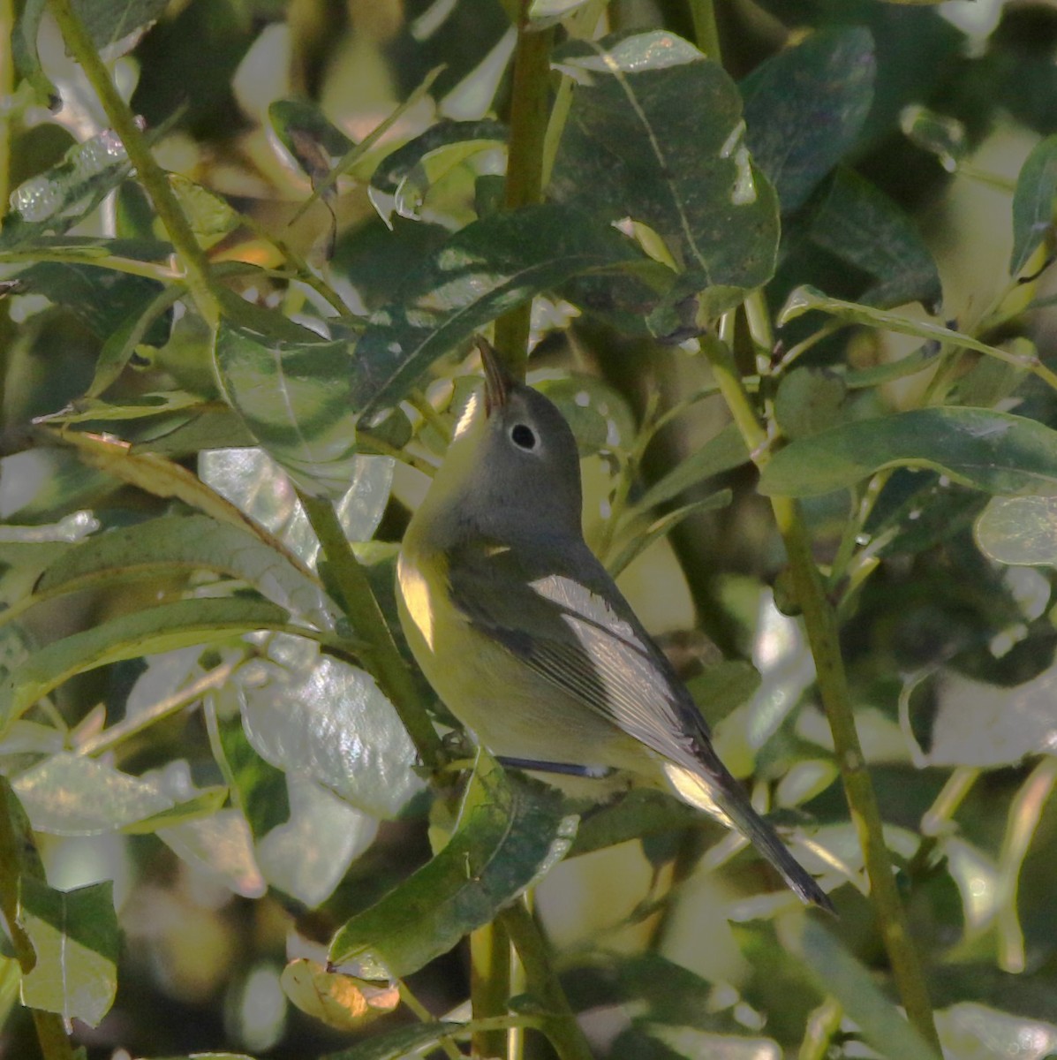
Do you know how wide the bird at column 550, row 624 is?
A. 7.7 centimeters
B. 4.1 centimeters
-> B
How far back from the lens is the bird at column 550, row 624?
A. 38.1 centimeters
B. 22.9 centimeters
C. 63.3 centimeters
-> A
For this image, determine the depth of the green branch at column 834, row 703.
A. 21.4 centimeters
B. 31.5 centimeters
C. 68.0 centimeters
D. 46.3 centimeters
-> B
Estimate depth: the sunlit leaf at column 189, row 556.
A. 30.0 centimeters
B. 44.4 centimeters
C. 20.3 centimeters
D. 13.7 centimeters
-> A
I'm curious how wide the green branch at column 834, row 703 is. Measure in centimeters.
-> 0.4 centimeters
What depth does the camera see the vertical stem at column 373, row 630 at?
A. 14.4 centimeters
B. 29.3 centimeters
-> B
